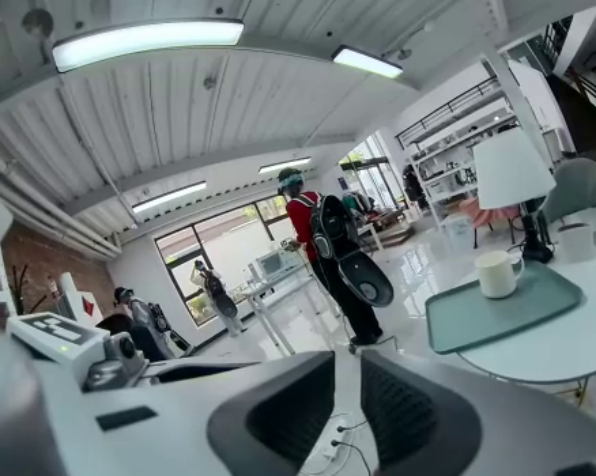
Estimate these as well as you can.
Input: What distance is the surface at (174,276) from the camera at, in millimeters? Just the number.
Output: 4162
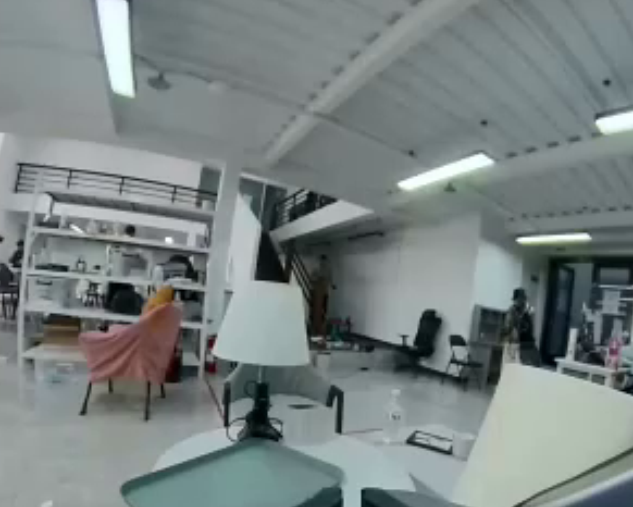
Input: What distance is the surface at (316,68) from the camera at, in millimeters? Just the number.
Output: 2716
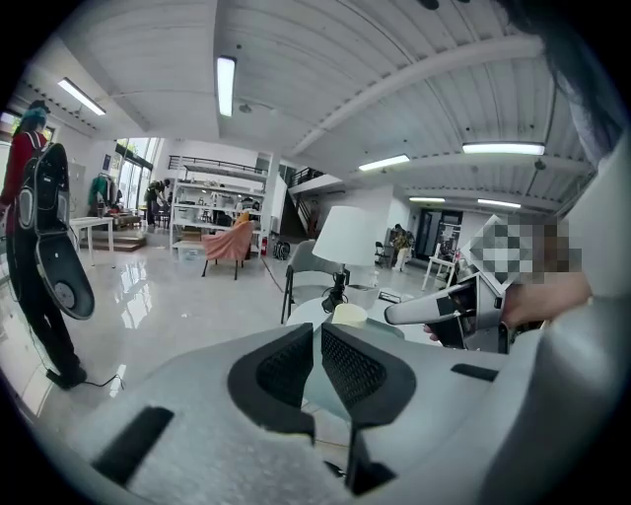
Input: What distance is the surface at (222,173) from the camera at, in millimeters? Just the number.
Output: 2881
